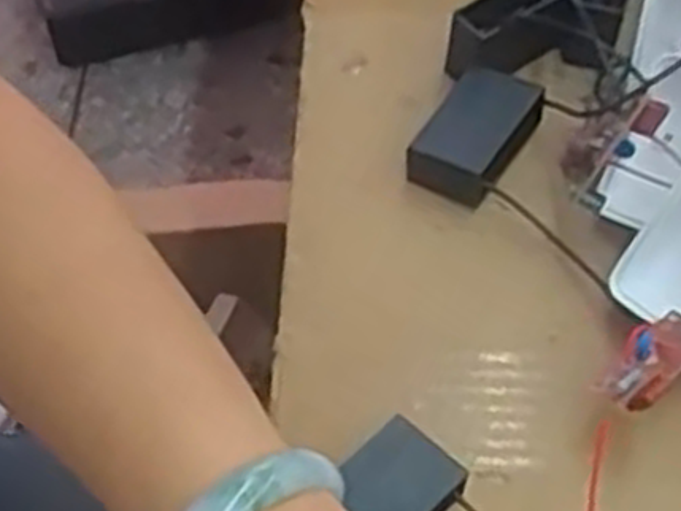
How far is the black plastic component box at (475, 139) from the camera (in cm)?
41.6
